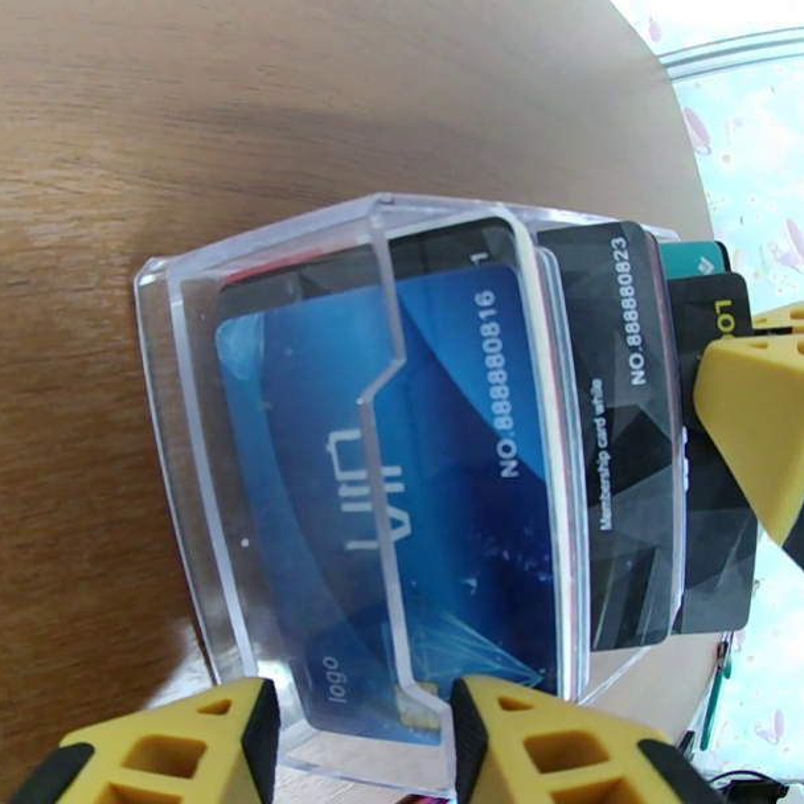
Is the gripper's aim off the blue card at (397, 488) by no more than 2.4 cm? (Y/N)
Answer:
N
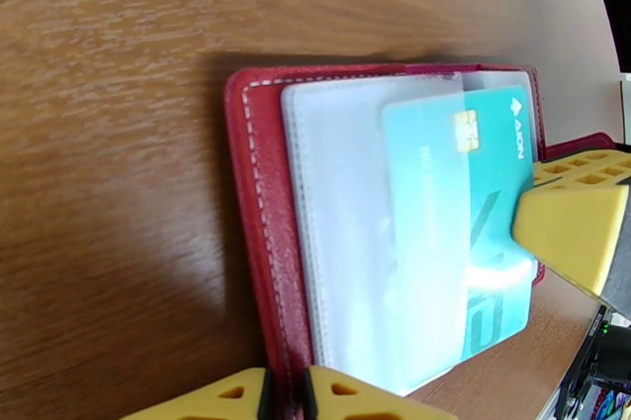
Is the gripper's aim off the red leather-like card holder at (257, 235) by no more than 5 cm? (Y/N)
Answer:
Y
